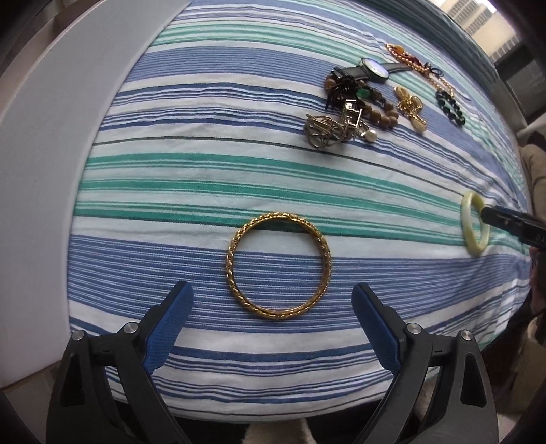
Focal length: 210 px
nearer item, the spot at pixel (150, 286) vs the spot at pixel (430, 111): the spot at pixel (150, 286)
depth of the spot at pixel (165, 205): 12.4 centimeters
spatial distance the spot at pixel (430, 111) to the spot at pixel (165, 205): 32.6 centimeters
